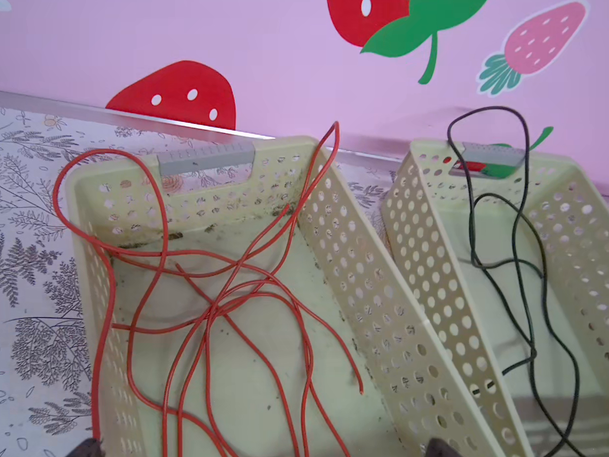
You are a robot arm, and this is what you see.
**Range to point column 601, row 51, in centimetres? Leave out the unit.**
41.6

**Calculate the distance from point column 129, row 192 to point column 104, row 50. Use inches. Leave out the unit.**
7.6

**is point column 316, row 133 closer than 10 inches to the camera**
Nope.

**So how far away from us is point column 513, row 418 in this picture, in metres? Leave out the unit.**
0.217

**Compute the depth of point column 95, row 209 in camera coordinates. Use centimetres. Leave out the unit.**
24.2

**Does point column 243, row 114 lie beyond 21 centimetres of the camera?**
Yep.

